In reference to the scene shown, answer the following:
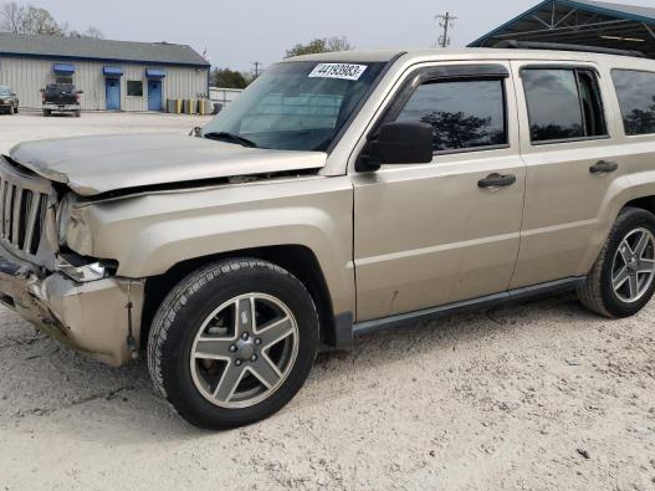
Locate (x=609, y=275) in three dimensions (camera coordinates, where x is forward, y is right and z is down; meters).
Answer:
(4.86, 2.02, 0.21)

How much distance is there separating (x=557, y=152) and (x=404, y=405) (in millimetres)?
1926

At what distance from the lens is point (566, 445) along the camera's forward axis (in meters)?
3.27

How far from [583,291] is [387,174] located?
2.15 metres

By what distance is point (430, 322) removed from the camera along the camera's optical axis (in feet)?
16.0

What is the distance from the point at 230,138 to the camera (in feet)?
13.5

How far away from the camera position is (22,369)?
387cm

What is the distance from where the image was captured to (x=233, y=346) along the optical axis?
324 centimetres

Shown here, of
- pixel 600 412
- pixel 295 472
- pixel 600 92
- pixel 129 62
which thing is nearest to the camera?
pixel 295 472

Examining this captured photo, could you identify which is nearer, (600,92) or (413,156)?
(413,156)

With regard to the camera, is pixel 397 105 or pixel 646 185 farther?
pixel 646 185

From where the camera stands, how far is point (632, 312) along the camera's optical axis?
16.6ft

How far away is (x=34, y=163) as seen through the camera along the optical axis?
3.44m

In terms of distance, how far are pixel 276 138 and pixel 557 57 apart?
6.66 ft

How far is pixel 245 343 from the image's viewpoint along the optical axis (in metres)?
3.26

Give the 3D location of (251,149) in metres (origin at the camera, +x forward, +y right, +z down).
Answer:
(3.67, -0.41, -0.52)

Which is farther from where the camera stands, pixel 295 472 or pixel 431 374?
pixel 431 374

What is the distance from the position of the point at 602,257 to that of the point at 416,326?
4.58 ft

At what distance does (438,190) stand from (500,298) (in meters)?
0.96

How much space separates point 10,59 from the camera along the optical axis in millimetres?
42879

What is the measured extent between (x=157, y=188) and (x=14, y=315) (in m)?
2.28

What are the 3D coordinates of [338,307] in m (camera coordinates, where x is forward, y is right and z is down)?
(3.58, 0.06, 0.33)

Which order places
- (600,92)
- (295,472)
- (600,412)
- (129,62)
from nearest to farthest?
(295,472) < (600,412) < (600,92) < (129,62)
